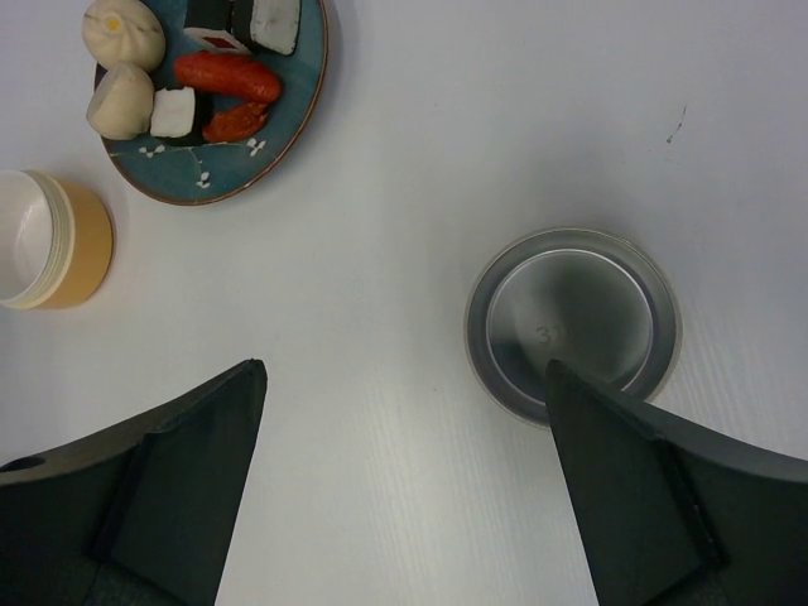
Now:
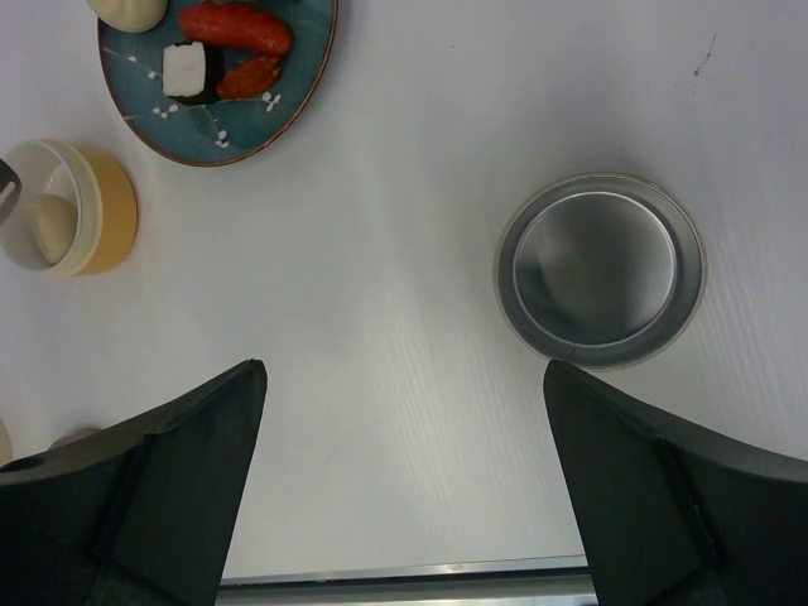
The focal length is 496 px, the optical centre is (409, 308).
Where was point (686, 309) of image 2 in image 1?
[661, 372]
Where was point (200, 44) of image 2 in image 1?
[191, 89]
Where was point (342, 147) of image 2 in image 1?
[322, 194]
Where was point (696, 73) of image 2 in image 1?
[668, 141]
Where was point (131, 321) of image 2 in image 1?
[92, 359]
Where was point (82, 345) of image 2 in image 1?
[37, 382]
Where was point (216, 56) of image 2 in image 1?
[206, 102]
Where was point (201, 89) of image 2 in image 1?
[188, 131]
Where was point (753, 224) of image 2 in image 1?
[728, 288]
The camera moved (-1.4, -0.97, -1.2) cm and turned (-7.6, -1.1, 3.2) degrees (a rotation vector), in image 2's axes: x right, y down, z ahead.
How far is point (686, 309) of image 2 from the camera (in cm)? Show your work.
Match in image 1: (661, 372)
Lens distortion: small
Corrected for the turn = (661, 372) rotated by (7.6, 1.1, -3.2) degrees = (673, 292)
Parallax in y = 292 - 309 = -17 px
Pixels from centre = 292 - 308 = -16 px
Depth = (focal length × move down - pixels from centre × move ahead) / parallax = (496 × (-0.97) - (-16) × (-1.2)) / (-17) = (-481.12 - 19.2) / (-17) = -500.32 / (-17) = 29.4 cm
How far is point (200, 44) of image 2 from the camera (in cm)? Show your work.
Match in image 1: (191, 89)
Lens distortion: small
Corrected for the turn = (191, 89) rotated by (7.6, 1.1, -3.2) degrees = (173, 21)
Parallax in x = 173 - 200 = -27 px
Pixels from centre = 173 - 409 = -236 px
Depth = (focal length × move right - pixels from centre × move ahead) / parallax = (496 × (-1.4) - (-236) × (-1.2)) / (-27) = (-694.4 - 283.2) / (-27) = -977.6 / (-27) = 36.2 cm
